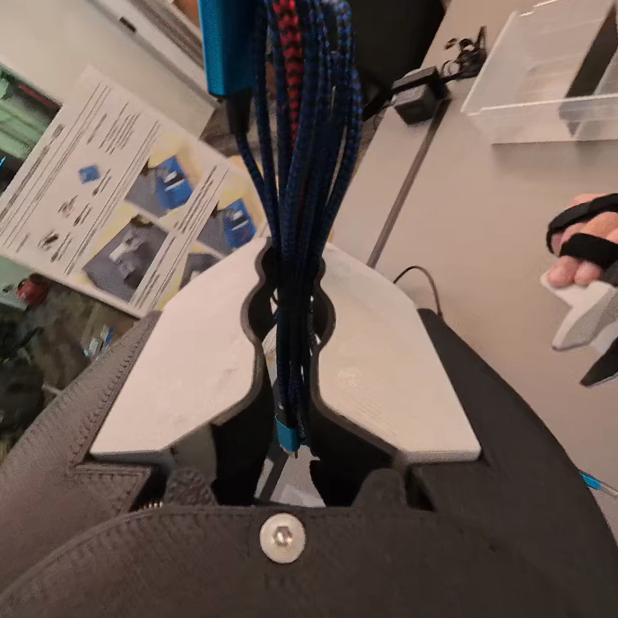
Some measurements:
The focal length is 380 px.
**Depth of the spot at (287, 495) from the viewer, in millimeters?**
697 mm

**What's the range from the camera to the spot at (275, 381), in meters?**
0.681 m

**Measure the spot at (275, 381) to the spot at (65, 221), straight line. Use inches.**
16.1 in

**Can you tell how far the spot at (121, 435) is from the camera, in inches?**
2.7 in

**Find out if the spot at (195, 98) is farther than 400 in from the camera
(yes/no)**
No

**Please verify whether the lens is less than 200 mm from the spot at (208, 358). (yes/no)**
Yes

